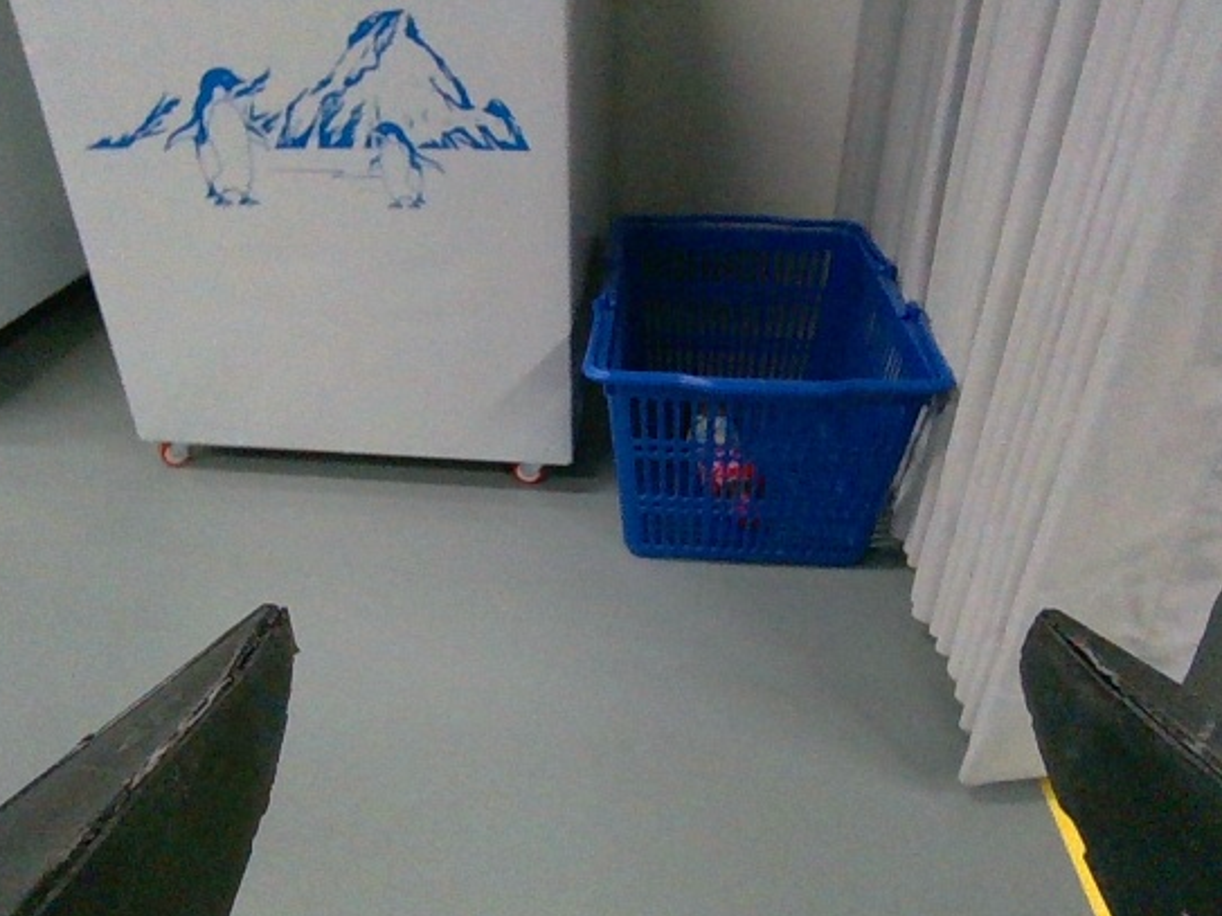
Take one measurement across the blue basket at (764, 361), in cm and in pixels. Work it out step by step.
Physical size: about 29.6 cm
Edge pixels: (598, 381), (931, 398)
Size in the image = sqrt((931 - 598)^2 + (398 - 381)^2) = 333 px
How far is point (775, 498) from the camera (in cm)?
90.3
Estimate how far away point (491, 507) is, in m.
1.032
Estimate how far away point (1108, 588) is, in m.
0.602
